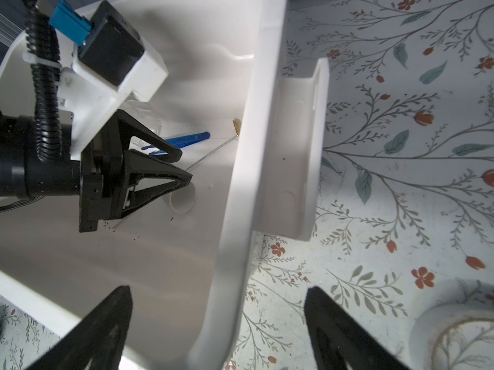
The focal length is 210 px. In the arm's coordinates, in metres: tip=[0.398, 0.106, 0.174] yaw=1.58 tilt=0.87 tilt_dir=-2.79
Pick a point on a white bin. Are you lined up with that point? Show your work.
White bin: pixel (209, 35)
Spot straight below the gripper: (216, 298)
Gap right in the image ≈ -0.015 m
Gap up in the image ≈ 0.191 m
Image right, in the arm's axes = (cos(yaw), sin(yaw)) = (cos(1.58), sin(1.58)) = (-0.009, 1.000)
Image up, in the arm's axes = (-sin(yaw), cos(yaw)) = (-1.000, -0.009)
Move = gap right × image right + gap up × image up = -0.015 × (-0.009, 1.000) + 0.191 × (-1.000, -0.009) = (-0.191, -0.017) m
Goal = tip + move = (0.398, 0.106) + (-0.191, -0.017) = (0.207, 0.089) m
Distance to move = √((-0.191)² + (-0.017)²) = 0.192 m
Lined up (within 0.02 m)? 0.192 ≥ 0.02, so no
